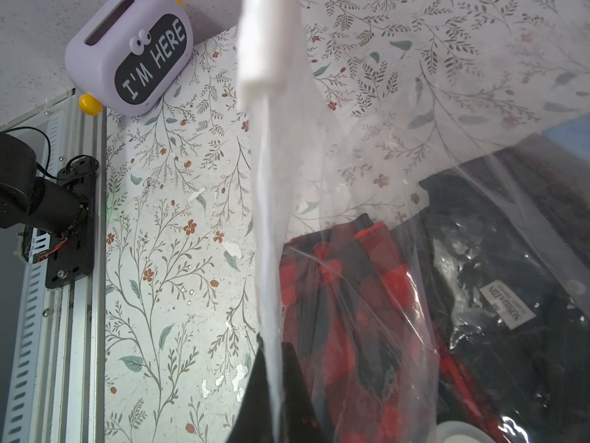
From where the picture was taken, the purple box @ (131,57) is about 35.5 cm away.
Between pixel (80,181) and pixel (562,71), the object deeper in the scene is pixel (80,181).
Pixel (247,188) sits 33.1 cm from the camera.
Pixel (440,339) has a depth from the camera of 22.1 cm.
